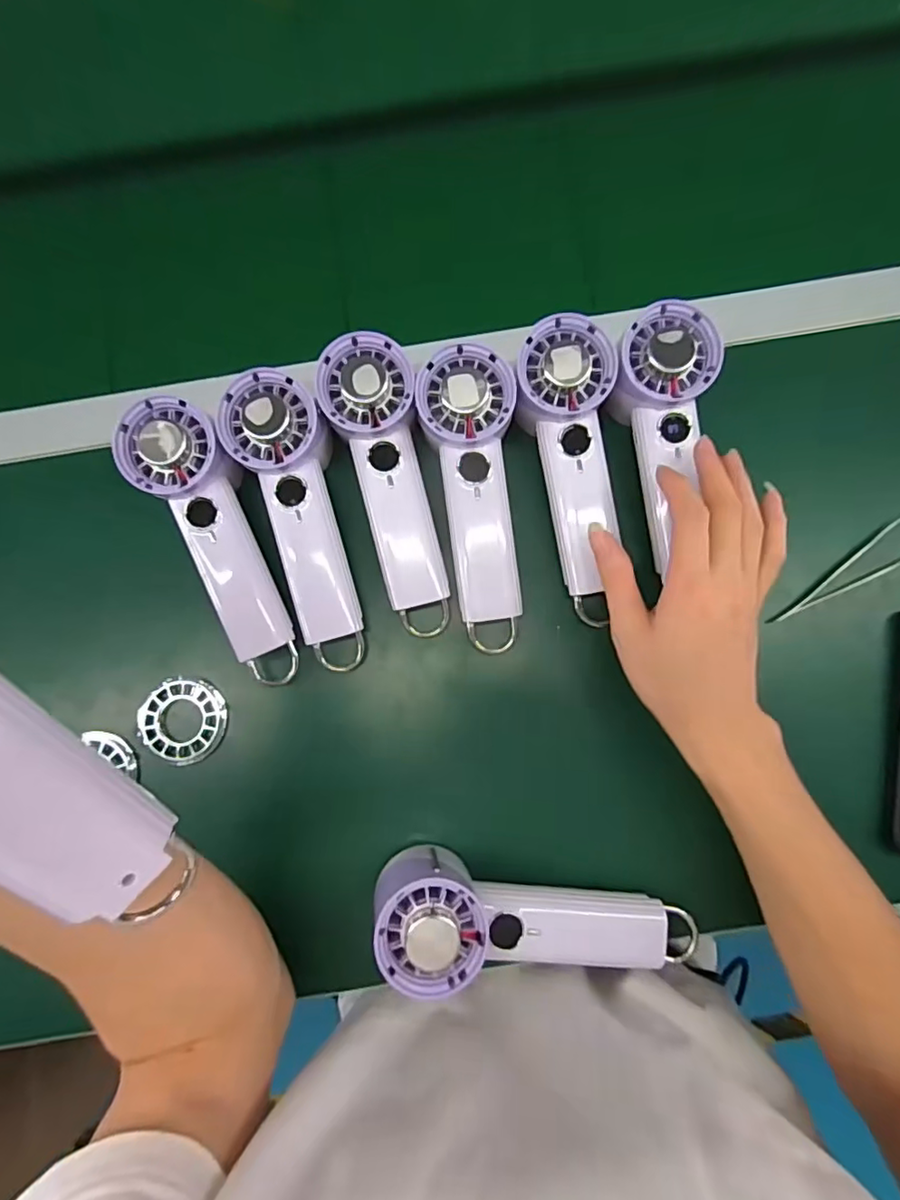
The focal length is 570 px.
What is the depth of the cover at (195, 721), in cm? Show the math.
Edges: (135, 722), (229, 722)
Actual size: about 6.4 cm
Size in pixels = 229 - 135 = 94 px
Distance = focal length * actual size / size in pixels = 570 * 6.4 / 94 = 38.8 cm
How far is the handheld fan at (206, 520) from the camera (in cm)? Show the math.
Edges: (135, 406), (298, 666)
Actual size: about 20.6 cm
Size in pixels = sqrt((298 - 135)^2 + (666 - 406)^2) = 307 px
Distance = focal length * actual size / size in pixels = 570 * 20.6 / 307 = 38.2 cm
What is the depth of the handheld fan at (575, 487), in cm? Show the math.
Edges: (579, 314), (583, 624)
Actual size: about 20.6 cm
Size in pixels = sqrt((583 - 579)^2 + (624 - 314)^2) = 310 px
Distance = focal length * actual size / size in pixels = 570 * 20.6 / 310 = 37.9 cm
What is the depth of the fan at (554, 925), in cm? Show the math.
Edges: (374, 921), (695, 923)
Actual size: about 19.5 cm
Size in pixels = sqrt((695 - 374)^2 + (923 - 921)^2) = 321 px
Distance = focal length * actual size / size in pixels = 570 * 19.5 / 321 = 34.6 cm
